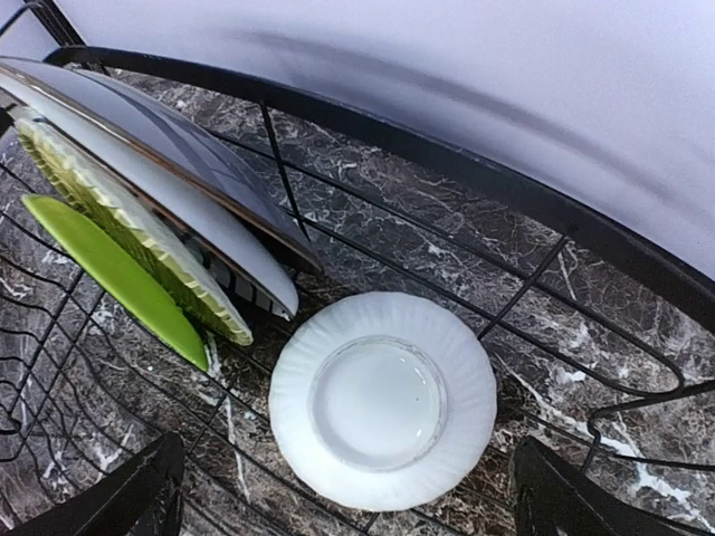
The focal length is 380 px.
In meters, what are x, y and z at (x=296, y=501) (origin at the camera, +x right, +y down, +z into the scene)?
(-0.032, 0.148, 0.211)

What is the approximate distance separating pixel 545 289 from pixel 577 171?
0.092 m

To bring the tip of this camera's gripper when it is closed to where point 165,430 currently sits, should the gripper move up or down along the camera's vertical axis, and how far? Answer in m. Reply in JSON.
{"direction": "down", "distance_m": 0.064}

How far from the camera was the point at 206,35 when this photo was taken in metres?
0.318

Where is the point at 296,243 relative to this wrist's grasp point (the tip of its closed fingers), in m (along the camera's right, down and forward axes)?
(-0.017, -0.060, 0.034)

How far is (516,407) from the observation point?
213 mm

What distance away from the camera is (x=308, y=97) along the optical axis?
118 millimetres

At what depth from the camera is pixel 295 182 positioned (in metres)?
0.290

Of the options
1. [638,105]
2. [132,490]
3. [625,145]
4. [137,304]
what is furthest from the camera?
[625,145]

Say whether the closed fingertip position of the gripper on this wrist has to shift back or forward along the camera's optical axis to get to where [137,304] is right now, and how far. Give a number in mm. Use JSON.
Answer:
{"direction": "forward", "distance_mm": 48}

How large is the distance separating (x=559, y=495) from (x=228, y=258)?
0.111 m

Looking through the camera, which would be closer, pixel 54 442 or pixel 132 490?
pixel 132 490

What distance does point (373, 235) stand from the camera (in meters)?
0.266

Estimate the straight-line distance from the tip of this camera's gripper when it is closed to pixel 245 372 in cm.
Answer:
16.7

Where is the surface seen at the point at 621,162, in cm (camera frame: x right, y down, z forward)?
(18.7, -7.2, 20.8)

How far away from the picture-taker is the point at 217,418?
236 millimetres

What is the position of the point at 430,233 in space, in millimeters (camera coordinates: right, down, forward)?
(58, -24, 260)

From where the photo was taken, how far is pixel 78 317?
10.95 inches

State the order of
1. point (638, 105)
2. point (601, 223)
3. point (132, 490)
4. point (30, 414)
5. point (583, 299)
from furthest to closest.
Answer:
point (30, 414) → point (583, 299) → point (638, 105) → point (601, 223) → point (132, 490)

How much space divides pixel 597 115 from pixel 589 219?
0.159 m

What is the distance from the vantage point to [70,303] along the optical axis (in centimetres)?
28.5

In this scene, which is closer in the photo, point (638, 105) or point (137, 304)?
point (137, 304)

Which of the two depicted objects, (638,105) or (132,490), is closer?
(132,490)

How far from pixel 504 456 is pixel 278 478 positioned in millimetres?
143

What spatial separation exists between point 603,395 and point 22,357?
0.492 m

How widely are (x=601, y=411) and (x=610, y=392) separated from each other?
14mm

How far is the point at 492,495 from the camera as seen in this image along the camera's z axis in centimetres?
19.6
